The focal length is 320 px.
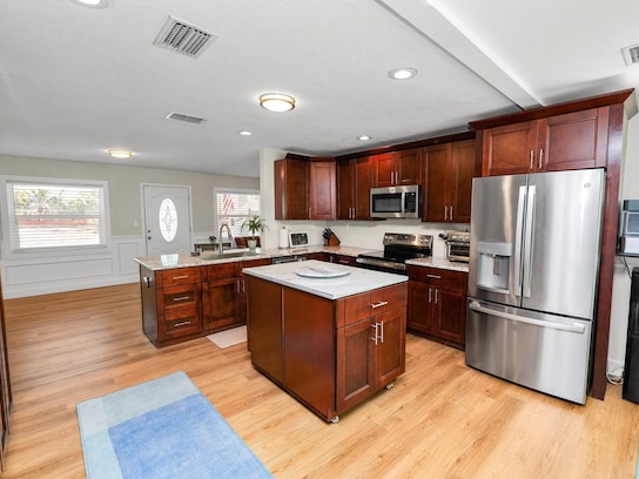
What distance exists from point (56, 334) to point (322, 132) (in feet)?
12.9

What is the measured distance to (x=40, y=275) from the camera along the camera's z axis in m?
5.90

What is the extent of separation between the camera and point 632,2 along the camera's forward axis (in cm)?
143

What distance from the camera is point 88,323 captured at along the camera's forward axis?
14.2 feet

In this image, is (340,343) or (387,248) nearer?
(340,343)

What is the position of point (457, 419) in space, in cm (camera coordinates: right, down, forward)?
(96, 124, 215)

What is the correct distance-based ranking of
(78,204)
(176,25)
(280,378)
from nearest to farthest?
1. (176,25)
2. (280,378)
3. (78,204)

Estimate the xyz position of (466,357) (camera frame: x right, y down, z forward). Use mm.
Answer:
(1371, 1093, 2883)

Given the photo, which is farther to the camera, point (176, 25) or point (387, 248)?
point (387, 248)

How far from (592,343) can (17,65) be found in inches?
177

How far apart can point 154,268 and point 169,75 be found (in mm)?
1866

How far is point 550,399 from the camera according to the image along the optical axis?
2358 mm

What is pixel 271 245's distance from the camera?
5.04 m

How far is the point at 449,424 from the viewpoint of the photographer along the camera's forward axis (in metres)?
2.10

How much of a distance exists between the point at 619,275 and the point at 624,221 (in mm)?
575

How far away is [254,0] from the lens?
153 cm

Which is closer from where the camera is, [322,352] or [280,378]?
[322,352]

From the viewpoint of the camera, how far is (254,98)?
280cm

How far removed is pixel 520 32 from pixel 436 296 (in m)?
2.40

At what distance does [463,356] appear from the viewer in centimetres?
311

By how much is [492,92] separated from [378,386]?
8.13 feet

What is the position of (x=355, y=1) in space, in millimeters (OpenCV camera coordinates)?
(174, -1120, 1514)

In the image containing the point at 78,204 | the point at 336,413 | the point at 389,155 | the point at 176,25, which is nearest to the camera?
the point at 176,25
